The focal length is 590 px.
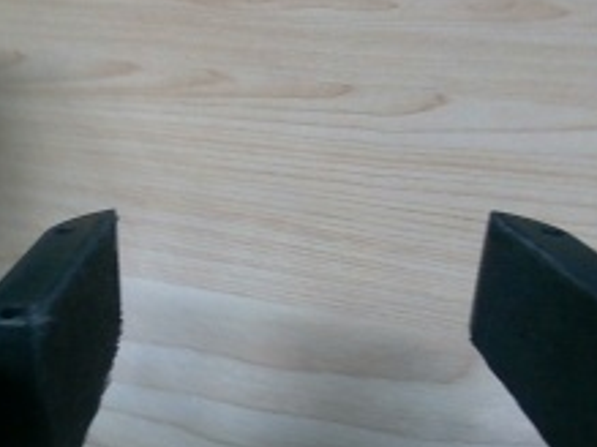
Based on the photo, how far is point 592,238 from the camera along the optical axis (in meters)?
0.178

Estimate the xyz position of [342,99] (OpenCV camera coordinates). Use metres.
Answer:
(0.015, -0.045, 0.217)

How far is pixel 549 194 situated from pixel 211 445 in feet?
0.409

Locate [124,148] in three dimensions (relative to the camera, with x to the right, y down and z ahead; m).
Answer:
(-0.061, -0.026, 0.200)

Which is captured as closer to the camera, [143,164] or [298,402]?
[298,402]

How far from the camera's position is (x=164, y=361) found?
0.494ft

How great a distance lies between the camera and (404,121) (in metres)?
0.209

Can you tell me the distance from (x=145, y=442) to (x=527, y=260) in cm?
9.6

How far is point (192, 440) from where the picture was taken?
0.453 feet

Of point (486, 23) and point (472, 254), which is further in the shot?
point (486, 23)

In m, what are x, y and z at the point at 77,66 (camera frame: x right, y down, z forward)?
(-0.089, -0.063, 0.230)

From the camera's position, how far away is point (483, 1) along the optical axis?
0.841 ft

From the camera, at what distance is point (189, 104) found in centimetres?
21.5

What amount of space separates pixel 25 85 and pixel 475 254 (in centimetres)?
17.5

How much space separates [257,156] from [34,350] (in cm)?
14.0

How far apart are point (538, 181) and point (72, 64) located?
17.7cm

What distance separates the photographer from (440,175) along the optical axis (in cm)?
19.3

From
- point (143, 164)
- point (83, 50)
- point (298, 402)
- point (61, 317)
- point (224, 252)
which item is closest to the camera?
point (61, 317)

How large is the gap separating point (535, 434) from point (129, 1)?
0.754 ft

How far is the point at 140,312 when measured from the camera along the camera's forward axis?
0.524 feet

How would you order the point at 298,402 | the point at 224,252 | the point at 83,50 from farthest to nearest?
the point at 83,50 > the point at 224,252 > the point at 298,402

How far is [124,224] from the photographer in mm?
179
